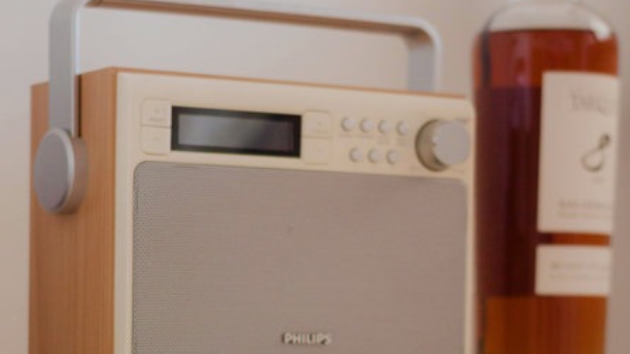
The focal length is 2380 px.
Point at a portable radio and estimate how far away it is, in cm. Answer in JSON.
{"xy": [245, 226], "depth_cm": 111.6}
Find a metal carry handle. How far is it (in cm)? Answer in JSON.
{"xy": [65, 68], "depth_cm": 113.2}
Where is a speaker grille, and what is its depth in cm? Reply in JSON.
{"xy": [295, 279], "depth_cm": 112.3}
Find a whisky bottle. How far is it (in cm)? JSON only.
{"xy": [546, 137], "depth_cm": 128.9}
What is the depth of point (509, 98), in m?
1.310
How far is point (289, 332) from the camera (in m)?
1.118
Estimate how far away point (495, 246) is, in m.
1.313
